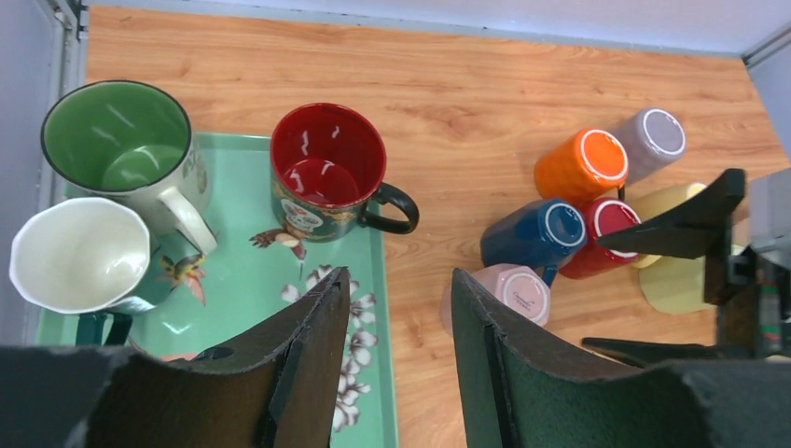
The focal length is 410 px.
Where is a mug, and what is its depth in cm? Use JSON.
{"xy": [119, 147], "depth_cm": 39.0}
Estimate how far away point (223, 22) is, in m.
0.503
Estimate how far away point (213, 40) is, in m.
0.490
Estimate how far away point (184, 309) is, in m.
0.386
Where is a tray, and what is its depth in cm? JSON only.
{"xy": [234, 287], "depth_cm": 40.5}
